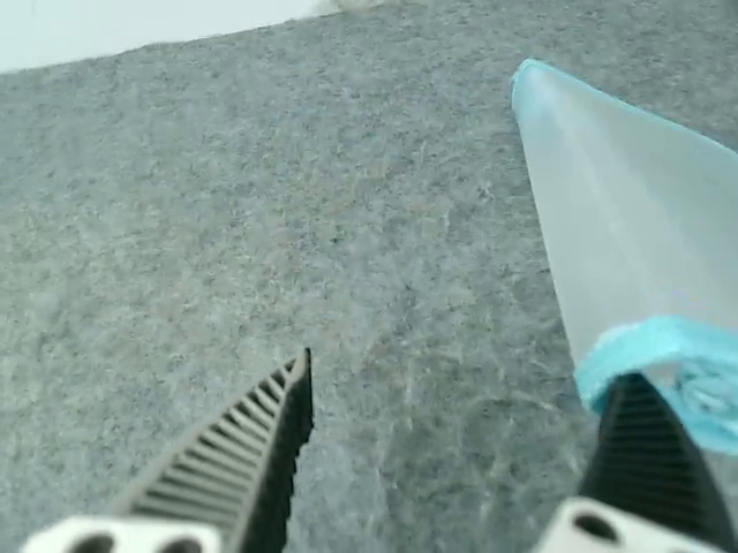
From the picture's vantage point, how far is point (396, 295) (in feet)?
0.765

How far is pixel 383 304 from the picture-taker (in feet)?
0.760

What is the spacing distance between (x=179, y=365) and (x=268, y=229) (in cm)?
8.1

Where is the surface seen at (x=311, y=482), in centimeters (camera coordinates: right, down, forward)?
(-2.1, 7.7, 19.8)

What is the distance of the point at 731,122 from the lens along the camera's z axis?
0.921 feet

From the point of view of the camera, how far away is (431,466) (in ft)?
0.643

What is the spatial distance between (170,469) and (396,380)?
13.5 centimetres

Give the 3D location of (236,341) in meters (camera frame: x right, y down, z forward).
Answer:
(-0.059, 0.028, 0.234)

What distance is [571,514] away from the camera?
7.1 cm

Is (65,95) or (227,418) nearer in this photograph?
(227,418)

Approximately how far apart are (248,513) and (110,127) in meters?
0.329

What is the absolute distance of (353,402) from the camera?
211 mm

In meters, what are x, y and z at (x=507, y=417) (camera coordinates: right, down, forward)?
(0.054, 0.053, 0.201)

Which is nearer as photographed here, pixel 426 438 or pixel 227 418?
pixel 227 418

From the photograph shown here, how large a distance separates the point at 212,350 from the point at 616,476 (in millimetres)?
187

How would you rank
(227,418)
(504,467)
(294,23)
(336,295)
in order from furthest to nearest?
(294,23) > (336,295) > (504,467) > (227,418)

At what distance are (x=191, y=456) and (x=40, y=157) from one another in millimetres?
319

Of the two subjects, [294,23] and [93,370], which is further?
[294,23]

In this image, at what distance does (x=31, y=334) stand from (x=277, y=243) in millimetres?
127

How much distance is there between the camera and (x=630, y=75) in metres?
0.308

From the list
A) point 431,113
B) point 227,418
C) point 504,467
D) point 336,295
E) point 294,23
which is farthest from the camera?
point 294,23

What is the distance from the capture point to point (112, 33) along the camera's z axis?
394mm

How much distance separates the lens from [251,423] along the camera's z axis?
0.098m
